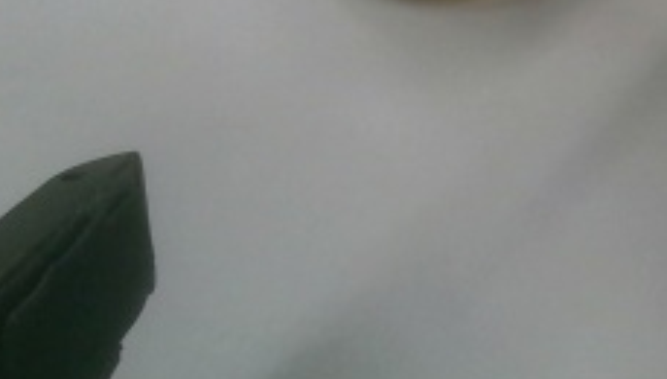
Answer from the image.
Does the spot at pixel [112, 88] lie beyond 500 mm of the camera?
No.
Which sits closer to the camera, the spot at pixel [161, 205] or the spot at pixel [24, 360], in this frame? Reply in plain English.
That's the spot at pixel [24, 360].
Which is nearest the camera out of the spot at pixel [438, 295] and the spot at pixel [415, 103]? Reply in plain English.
The spot at pixel [438, 295] is nearer the lens.
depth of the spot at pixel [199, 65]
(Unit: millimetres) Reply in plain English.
Depth: 206 mm.
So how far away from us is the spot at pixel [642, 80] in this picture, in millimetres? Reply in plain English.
The depth is 211 mm.
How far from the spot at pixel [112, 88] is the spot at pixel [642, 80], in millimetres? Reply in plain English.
Approximately 176 mm.
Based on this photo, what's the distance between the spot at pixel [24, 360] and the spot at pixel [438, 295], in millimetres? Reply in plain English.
It comes to 113 mm.
